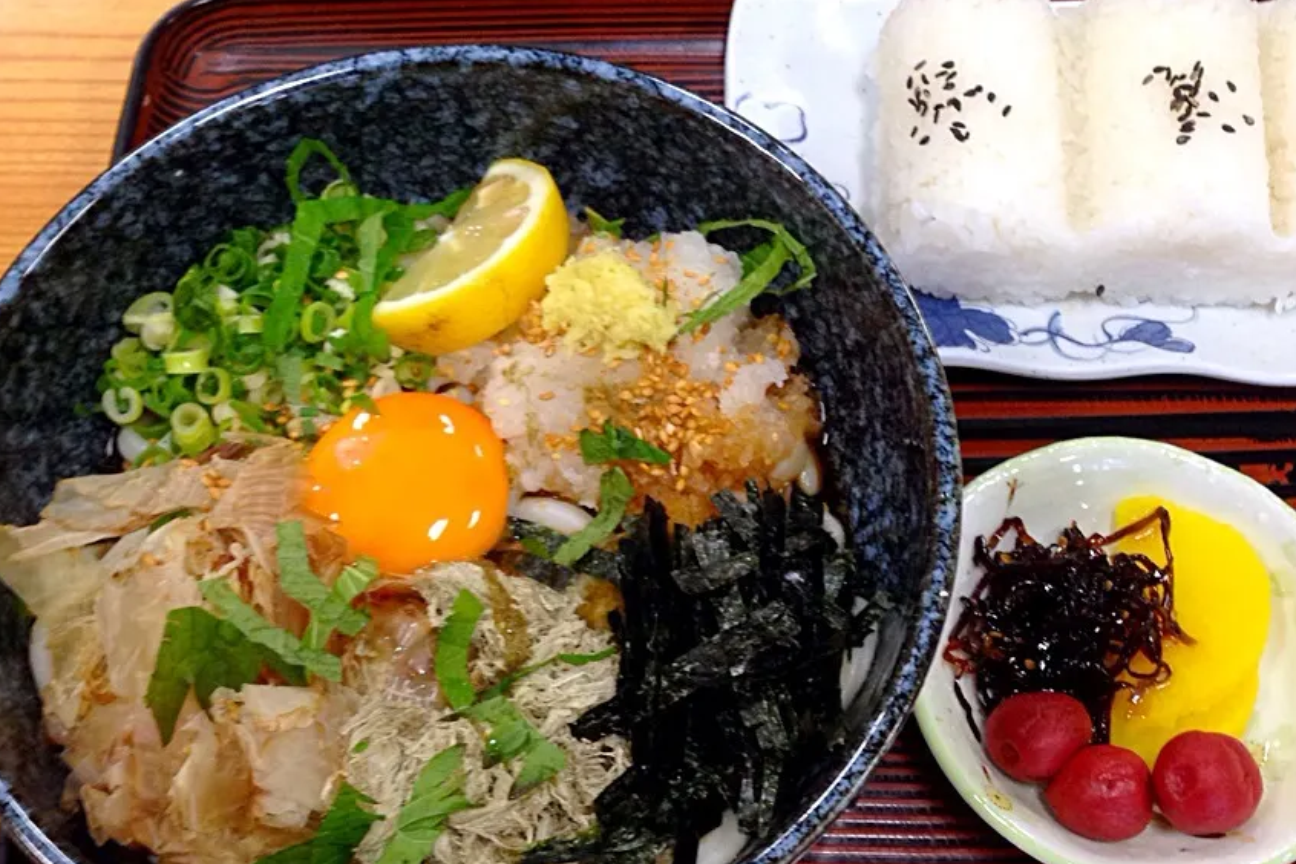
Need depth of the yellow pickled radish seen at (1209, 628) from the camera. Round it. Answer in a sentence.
Its depth is about 37 centimetres.

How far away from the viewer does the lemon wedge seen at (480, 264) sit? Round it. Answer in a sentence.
It's roughly 37 centimetres from the lens.

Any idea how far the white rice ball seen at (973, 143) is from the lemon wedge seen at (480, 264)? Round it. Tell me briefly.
Approximately 12 centimetres.

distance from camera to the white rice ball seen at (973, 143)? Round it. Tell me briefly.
43 centimetres.

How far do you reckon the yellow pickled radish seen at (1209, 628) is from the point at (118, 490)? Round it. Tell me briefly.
Roughly 21 centimetres in a straight line.

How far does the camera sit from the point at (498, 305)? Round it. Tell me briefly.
38 centimetres from the camera.

